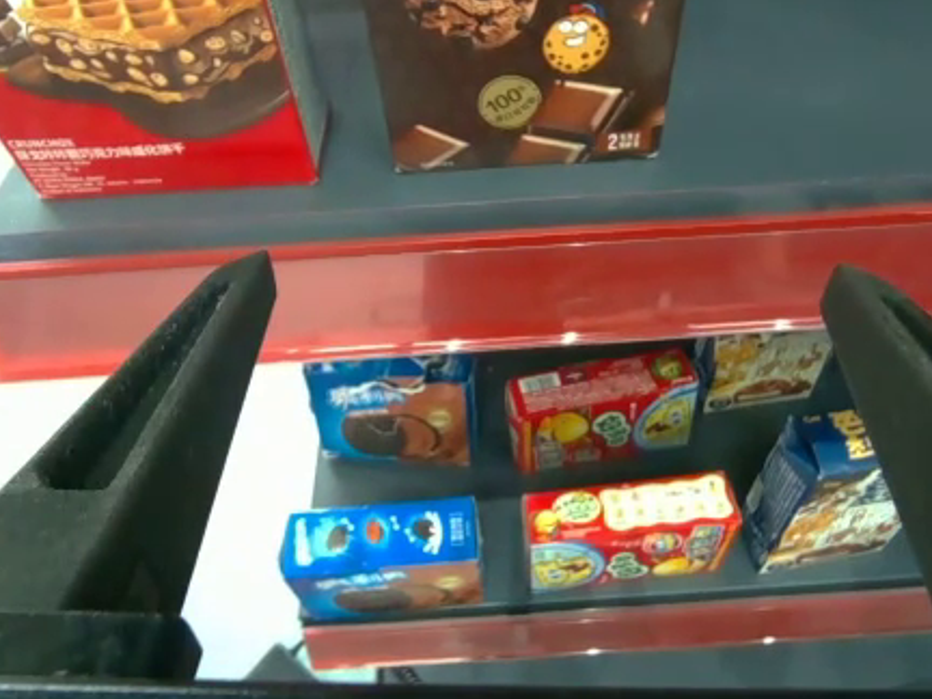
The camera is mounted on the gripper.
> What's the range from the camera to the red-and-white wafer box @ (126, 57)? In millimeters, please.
201 mm.
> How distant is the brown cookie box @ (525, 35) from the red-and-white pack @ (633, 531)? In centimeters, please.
38.0 cm.
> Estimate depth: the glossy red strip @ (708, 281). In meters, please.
0.234 m.
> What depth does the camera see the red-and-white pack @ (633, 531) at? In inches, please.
19.4 in.
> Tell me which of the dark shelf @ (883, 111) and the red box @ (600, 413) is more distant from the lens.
The red box.
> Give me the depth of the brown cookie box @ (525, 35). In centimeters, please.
20.3 cm.
